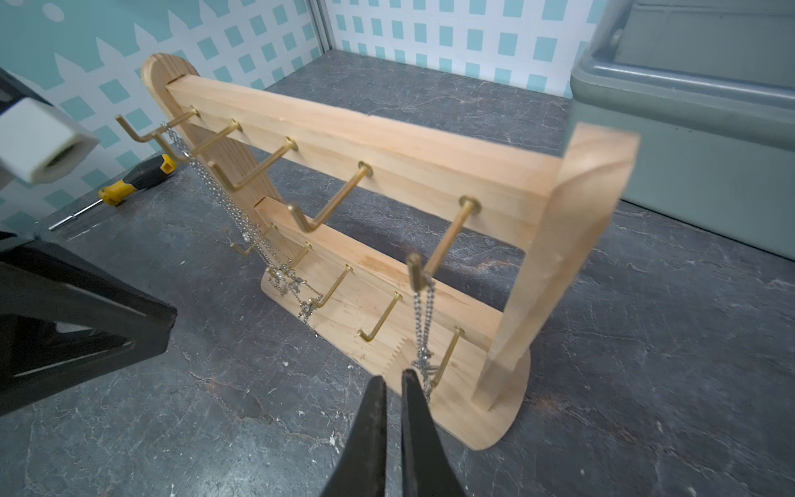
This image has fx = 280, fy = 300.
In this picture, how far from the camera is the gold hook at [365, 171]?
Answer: 99 mm
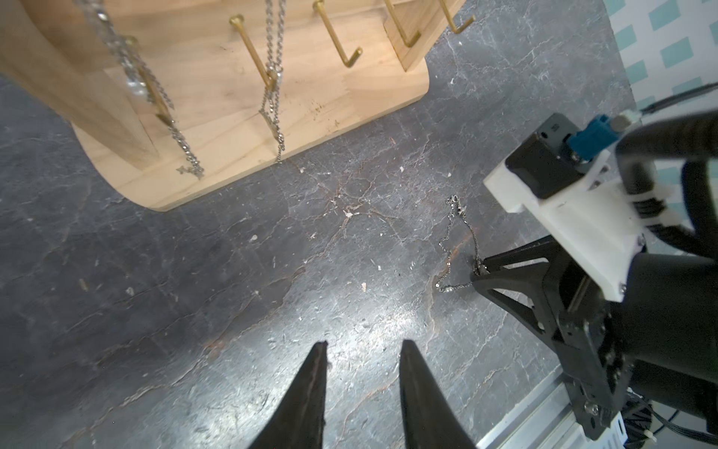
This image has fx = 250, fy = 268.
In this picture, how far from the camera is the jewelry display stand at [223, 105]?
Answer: 166 mm
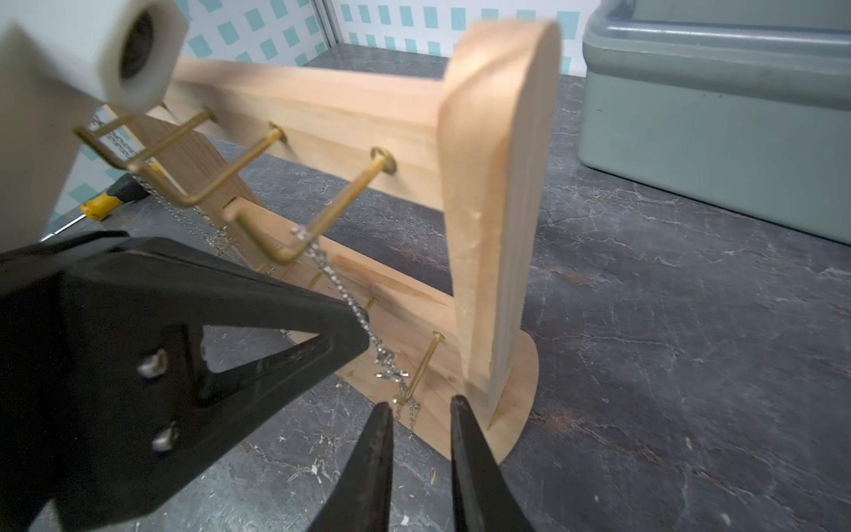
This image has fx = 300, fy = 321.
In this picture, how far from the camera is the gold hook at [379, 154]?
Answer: 67 mm
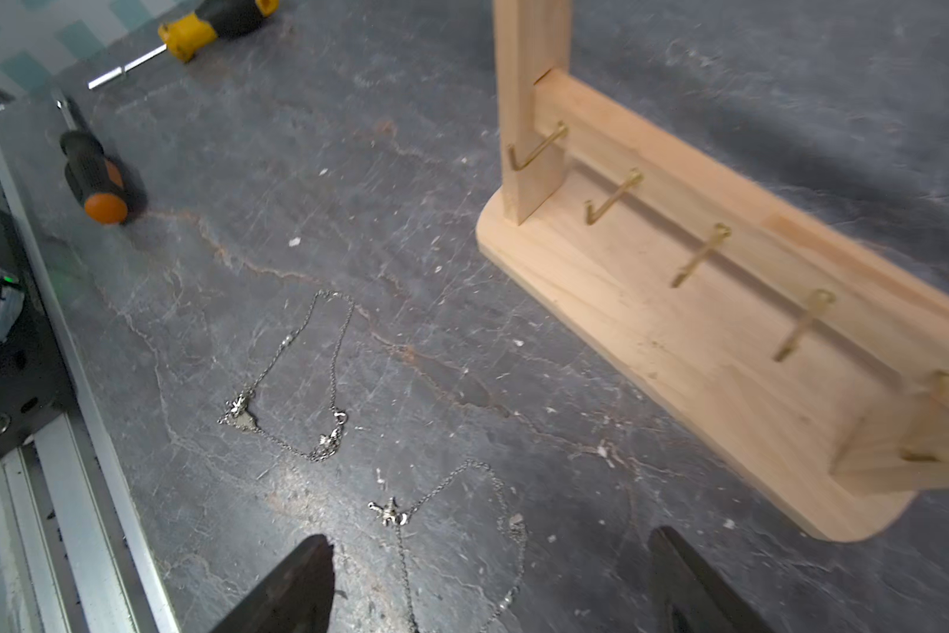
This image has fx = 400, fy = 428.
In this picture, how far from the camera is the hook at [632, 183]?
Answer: 171 mm
